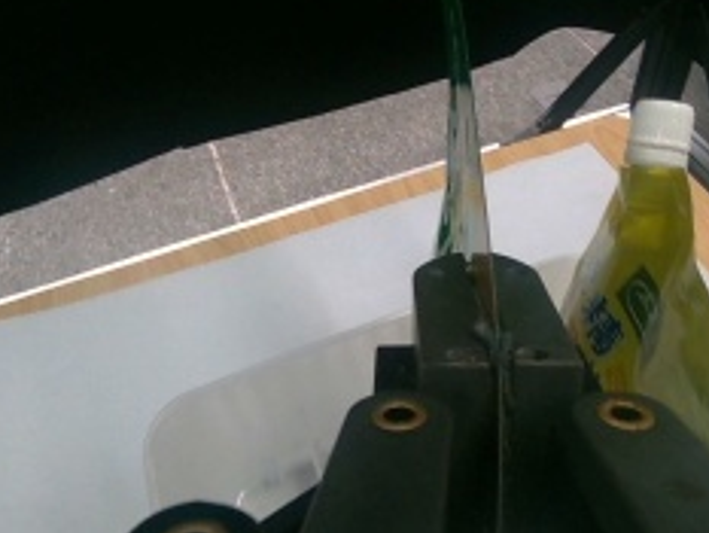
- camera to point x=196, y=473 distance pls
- 0.318 metres.
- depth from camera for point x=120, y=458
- 0.387 metres.
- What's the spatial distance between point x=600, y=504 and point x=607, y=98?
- 1.658 metres.
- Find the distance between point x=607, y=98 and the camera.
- 1.550 metres.
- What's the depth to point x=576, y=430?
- 0.067 metres.
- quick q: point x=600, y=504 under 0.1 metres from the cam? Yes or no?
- Yes.
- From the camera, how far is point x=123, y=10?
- 1.081 metres.
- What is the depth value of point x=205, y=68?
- 1.195 metres.
